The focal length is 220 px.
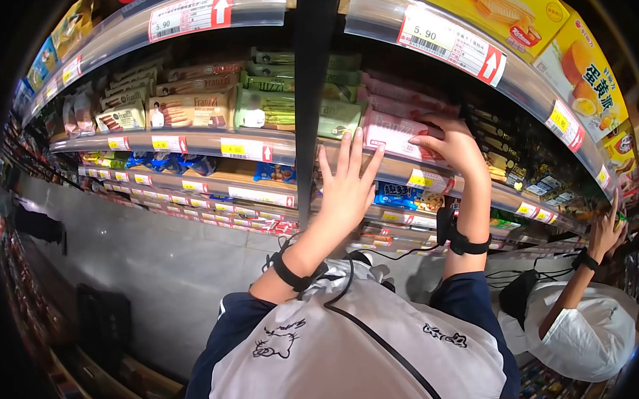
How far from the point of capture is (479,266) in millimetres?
289

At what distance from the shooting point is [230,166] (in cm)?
57.6

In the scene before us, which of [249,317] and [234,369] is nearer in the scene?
[234,369]

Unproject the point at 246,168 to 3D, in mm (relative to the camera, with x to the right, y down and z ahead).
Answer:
(-201, -87, 584)

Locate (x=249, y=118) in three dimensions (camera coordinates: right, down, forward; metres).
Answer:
(-0.111, -0.128, 0.316)

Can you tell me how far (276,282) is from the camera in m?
0.330

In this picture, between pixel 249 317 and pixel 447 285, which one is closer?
pixel 249 317

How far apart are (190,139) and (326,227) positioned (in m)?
0.297

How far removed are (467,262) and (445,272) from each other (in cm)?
5.7

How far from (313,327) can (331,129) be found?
0.895ft

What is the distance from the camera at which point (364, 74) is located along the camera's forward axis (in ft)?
1.084

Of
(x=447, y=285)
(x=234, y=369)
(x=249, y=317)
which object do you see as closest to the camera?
(x=234, y=369)

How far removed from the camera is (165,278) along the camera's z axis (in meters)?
1.346

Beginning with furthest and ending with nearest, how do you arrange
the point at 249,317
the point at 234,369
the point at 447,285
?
the point at 447,285
the point at 249,317
the point at 234,369

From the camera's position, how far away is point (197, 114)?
0.309 metres

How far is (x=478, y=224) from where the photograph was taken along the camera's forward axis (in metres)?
0.269

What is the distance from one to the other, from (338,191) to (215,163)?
0.403m

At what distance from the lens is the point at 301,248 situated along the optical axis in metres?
0.336

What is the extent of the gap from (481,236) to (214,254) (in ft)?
4.718

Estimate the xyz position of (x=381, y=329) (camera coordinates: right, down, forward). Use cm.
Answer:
(7.1, 15.1, 21.6)

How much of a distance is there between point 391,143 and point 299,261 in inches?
9.20

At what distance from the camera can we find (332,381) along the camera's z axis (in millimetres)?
143
